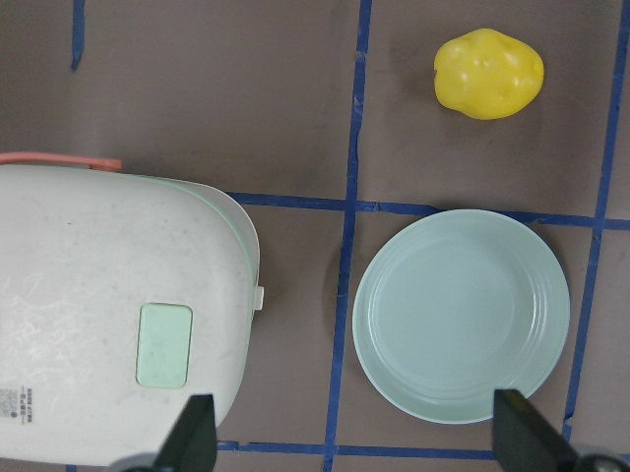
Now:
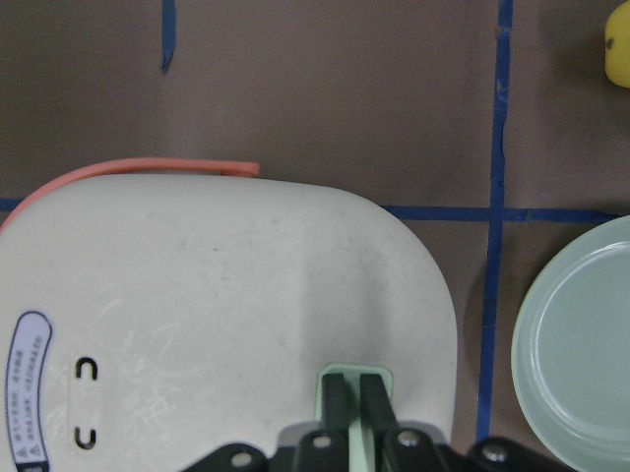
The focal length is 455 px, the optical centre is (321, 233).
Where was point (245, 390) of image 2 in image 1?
[89, 320]
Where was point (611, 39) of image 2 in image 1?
[436, 70]
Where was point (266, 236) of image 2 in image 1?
[105, 215]
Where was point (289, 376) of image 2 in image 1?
[120, 311]
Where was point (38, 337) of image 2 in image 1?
out of view
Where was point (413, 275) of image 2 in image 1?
[210, 246]
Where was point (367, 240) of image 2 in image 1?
[178, 221]
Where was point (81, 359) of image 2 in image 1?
out of view
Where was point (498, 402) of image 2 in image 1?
[348, 356]
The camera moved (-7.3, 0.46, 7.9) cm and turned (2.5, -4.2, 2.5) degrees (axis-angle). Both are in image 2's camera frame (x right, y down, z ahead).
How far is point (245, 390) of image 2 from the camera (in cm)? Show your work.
Same point in image 1: (89, 320)
Lens distortion: small
With the camera's turn undone = (89, 320) rotated by (-2.5, 4.2, -2.5) degrees = (132, 347)
Parallax in x = 132 - 245 = -113 px
Pixels from centre = 132 - 321 = -189 px
Depth = (focal length * move right - pixels from centre * move ahead) / parallax = (455 * (-7.3) - (-189) * 7.9) / (-113) = (-3321.5 - (-1493.1)) / (-113) = -1828.4 / (-113) = 16.2 cm
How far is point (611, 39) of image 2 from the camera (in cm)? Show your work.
Same point in image 1: (436, 70)
Lens distortion: small
With the camera's turn undone = (436, 70) rotated by (-2.5, 4.2, -2.5) degrees = (463, 83)
Parallax in x = 463 - 611 = -148 px
Pixels from centre = 463 - 321 = 142 px
Depth = (focal length * move right - pixels from centre * move ahead) / parallax = (455 * (-7.3) - 142 * 7.9) / (-148) = (-3321.5 - 1121.8) / (-148) = -4443.3 / (-148) = 30.0 cm
